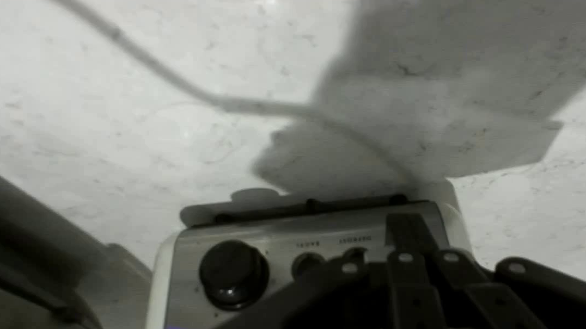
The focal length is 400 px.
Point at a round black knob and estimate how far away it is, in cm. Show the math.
Location: (234, 271)
Edges: (202, 285), (267, 262)
Size in pixels = √((267 - 202)² + (285 - 262)²) = 69 px
Physical size ≈ 3.0 cm
Depth = focal length × physical size / size in pixels = 400 × 3.0 / 69 = 17.4 cm
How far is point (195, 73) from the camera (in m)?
0.15
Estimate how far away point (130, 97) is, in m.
0.15
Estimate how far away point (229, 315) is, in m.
0.18
